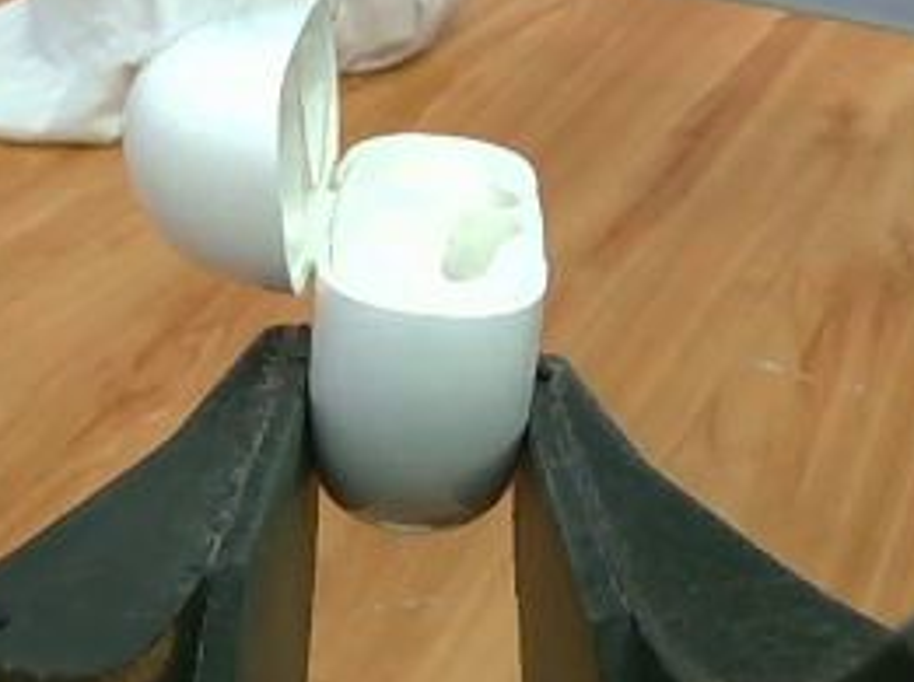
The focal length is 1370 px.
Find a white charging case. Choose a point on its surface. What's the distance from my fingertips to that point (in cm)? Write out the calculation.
Where the fingertips would meet: at (417, 371), depth ≈ 14.9 cm
White charging case: at (414, 232), depth ≈ 12.0 cm
Ahead = object depth - fingertip depth = 12.0 - 14.9 = -2.9 cm
Right of the fingertips ≈ 0.0 cm
Down from the fingertips ≈ -1.6 cm
Distance = √(ahead² + right² + down²) = √((-2.9)² + 0.0² + (-1.6)²) = 3.3 cm
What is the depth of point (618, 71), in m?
0.67
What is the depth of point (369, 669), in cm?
37.1
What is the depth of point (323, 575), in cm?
40.1
